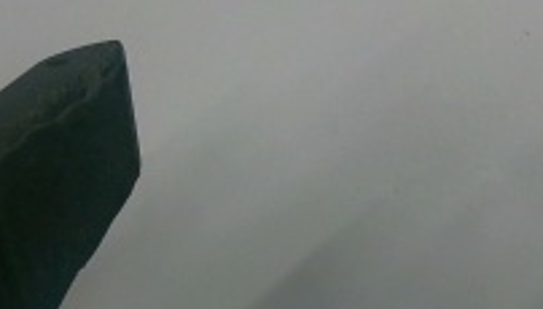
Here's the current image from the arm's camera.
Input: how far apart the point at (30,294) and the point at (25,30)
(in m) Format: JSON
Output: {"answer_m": 0.124}
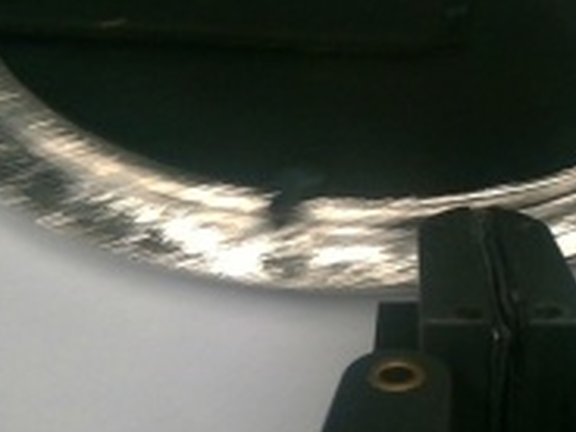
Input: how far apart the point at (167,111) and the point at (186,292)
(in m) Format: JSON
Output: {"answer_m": 0.030}
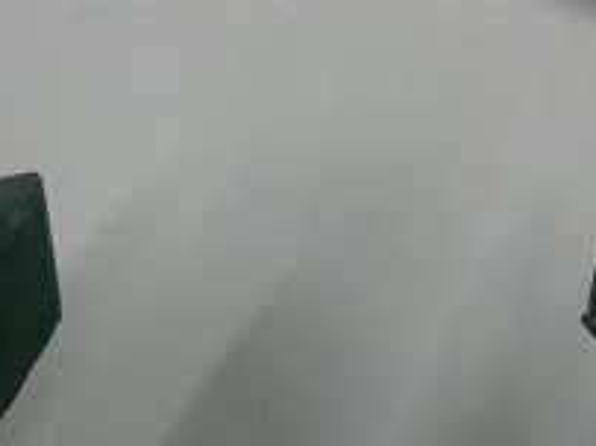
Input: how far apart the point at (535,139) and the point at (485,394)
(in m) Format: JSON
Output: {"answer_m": 0.063}
